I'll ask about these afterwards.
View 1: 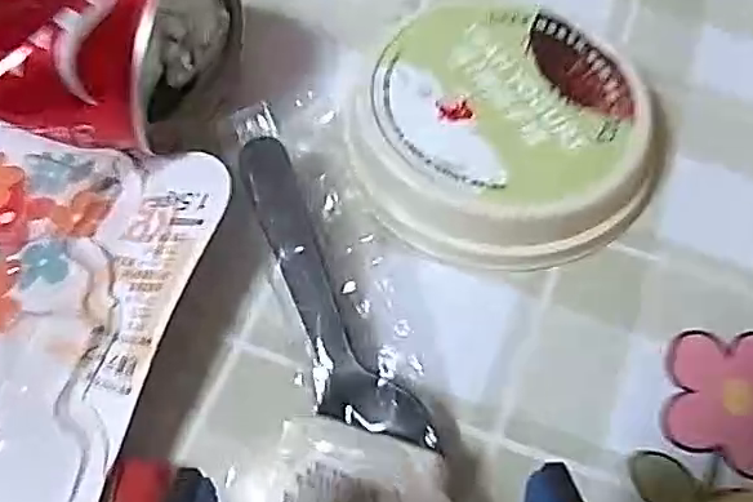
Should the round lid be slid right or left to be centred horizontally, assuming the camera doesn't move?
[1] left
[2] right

1

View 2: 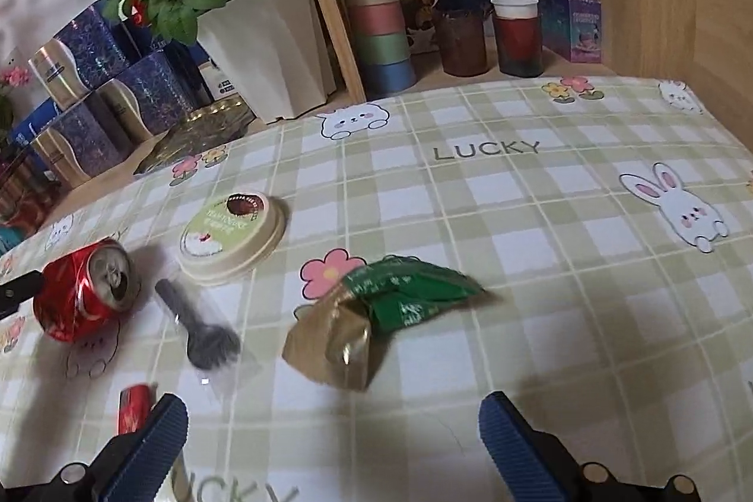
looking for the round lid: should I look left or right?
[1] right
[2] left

2

